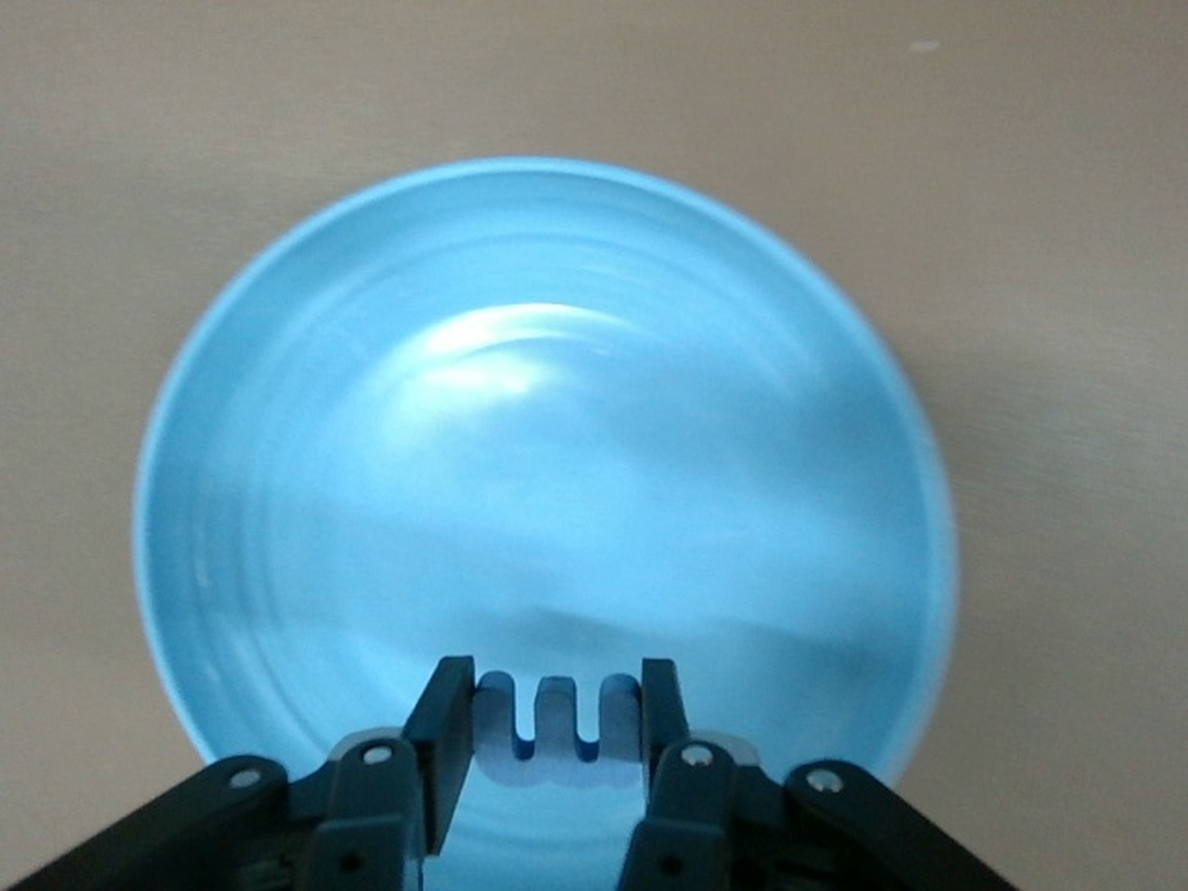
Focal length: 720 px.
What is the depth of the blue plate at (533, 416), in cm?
17.4
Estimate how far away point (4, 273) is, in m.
0.197
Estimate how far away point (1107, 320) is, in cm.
17.8
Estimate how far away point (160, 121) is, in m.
0.188
